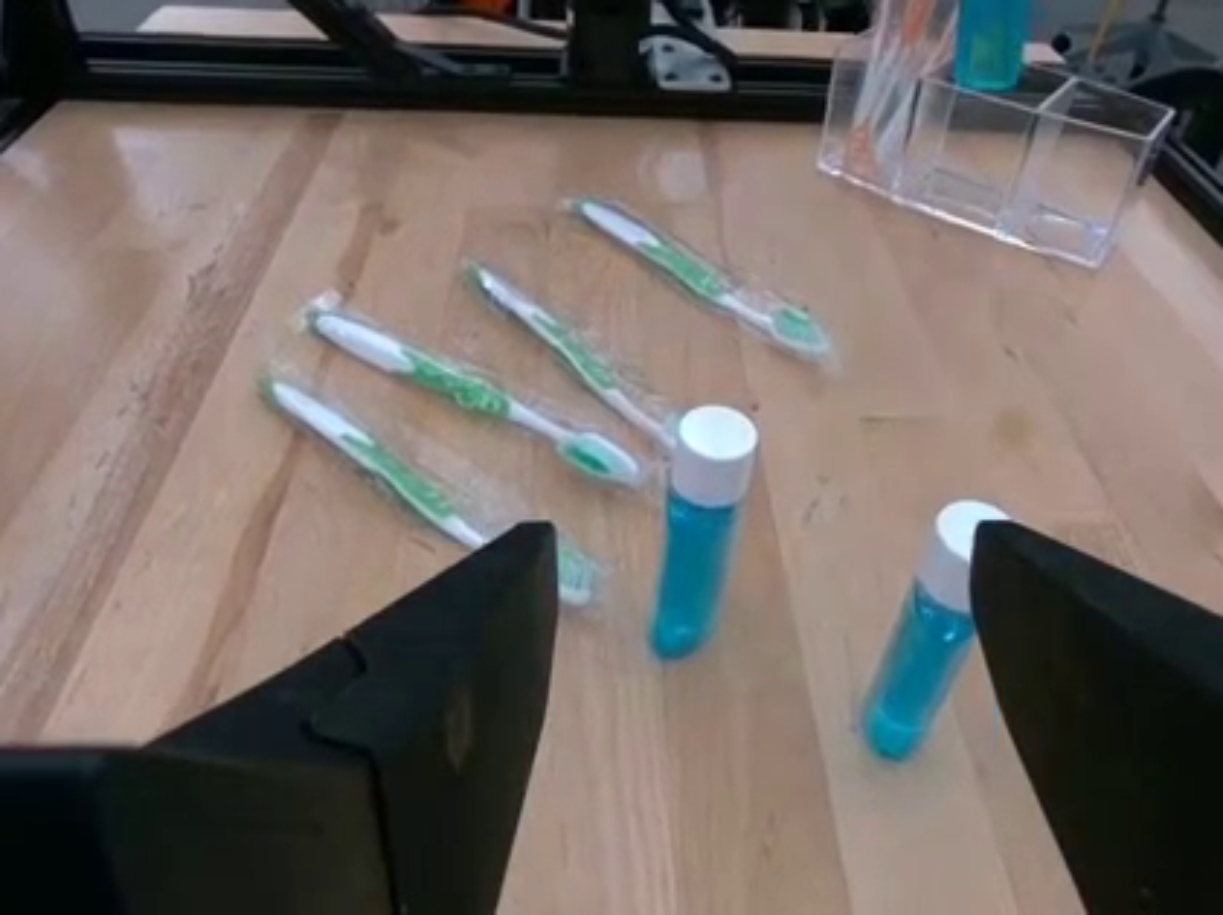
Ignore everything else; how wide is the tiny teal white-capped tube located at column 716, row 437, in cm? approx. 2.1 cm
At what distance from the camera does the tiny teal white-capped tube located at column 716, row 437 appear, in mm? approx. 262 mm
